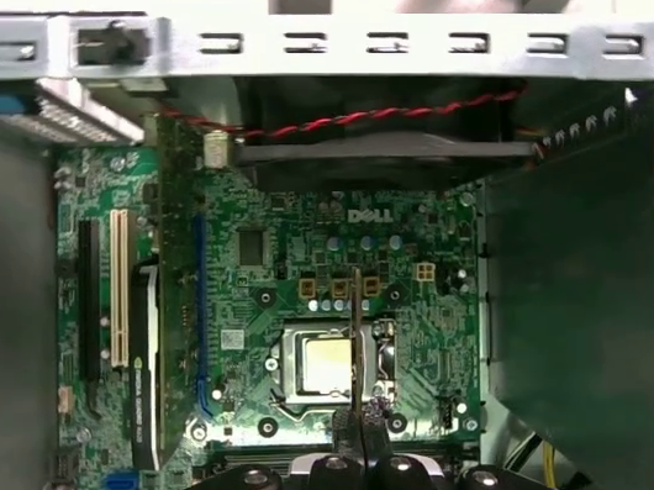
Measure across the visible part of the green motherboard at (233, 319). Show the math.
Real size: about 24.2 cm
Edges: (59, 324), (476, 314)
Apparent size = sqrt((476 - 59)^2 + (324 - 314)^2) = 417 px
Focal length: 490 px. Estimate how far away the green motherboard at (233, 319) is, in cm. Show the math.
Distance from the camera = focal length * real size / apparent size = 490 * 24.2 / 417 = 28.4 cm
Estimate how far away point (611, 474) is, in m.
0.174
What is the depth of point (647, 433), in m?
0.155
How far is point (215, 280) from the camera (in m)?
0.283
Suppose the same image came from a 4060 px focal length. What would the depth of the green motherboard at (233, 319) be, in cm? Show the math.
Distance from the camera = focal length * real size / apparent size = 4060 * 24.2 / 417 = 235.6 cm
